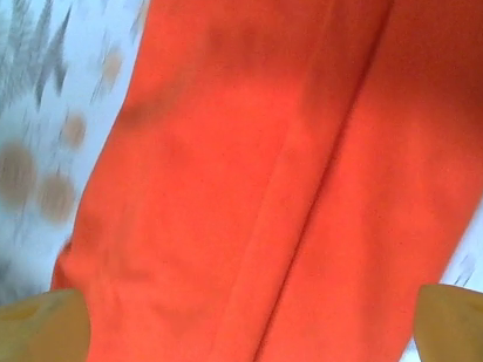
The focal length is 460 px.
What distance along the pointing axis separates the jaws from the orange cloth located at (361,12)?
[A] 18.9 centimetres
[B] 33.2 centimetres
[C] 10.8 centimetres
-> [C]
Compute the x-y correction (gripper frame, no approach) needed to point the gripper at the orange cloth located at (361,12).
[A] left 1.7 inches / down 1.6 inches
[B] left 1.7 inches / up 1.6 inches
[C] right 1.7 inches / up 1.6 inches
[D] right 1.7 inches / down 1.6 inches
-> [C]
